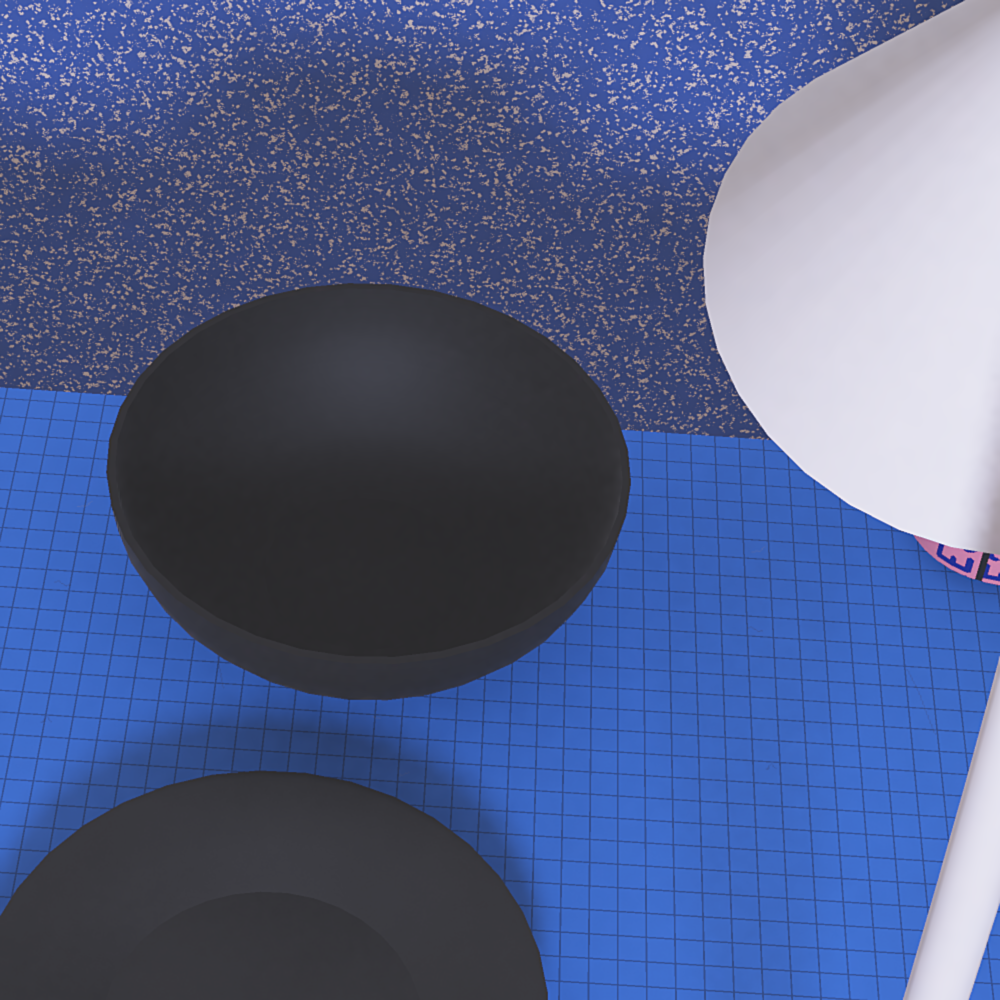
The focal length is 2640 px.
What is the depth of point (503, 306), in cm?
146.2
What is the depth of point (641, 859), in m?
0.90
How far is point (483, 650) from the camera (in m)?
0.88
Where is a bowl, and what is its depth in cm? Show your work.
Position in the image: (368, 488)
Opposite edges: (109, 491), (629, 491)
Apparent span = 629 − 109 = 520 px
Actual span ≈ 18.1 cm
Depth = focal length × actual span ÷ apparent span = 2640 × 18.1 ÷ 520 = 91.9 cm
